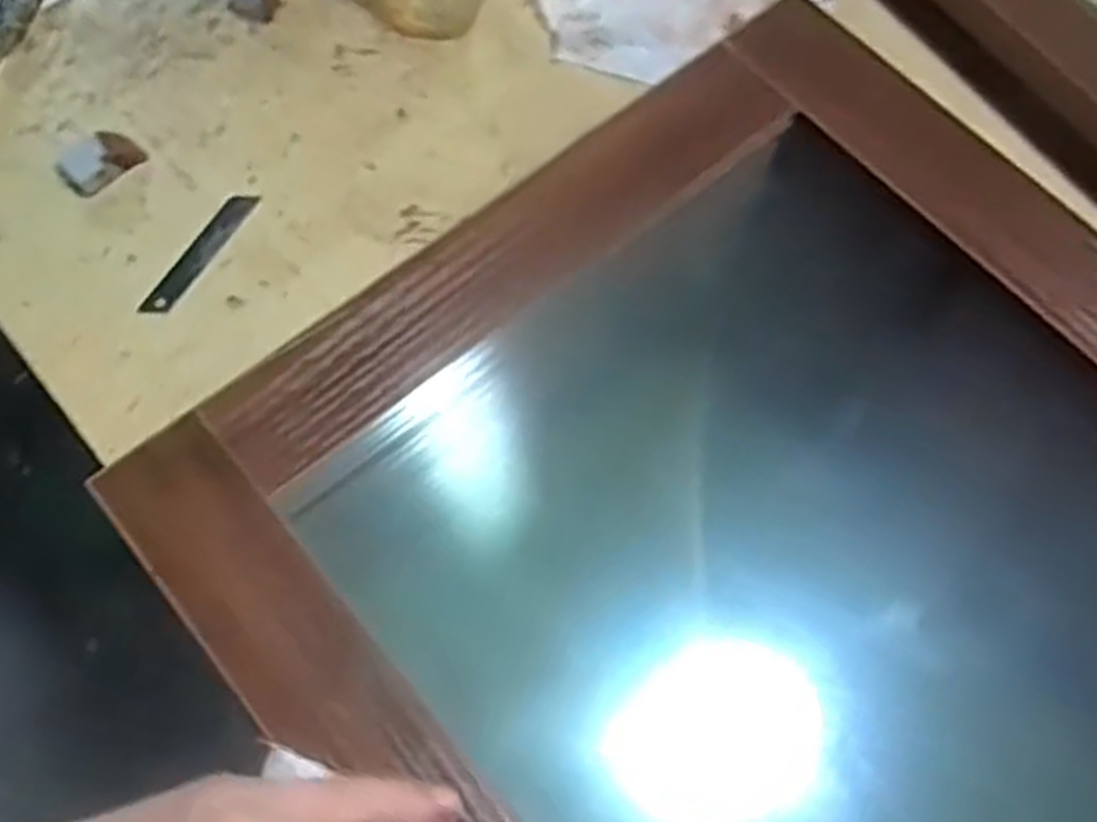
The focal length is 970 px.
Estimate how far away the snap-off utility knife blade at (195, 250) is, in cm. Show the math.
Endpoints: (250, 195), (149, 314)
True size ≈ 9.6 cm
Apparent size = sqrt((250 - 149)^2 + (314 - 195)^2) = 156 px
Depth = focal length * true size / apparent size = 970 * 9.6 / 156 = 59.7 cm
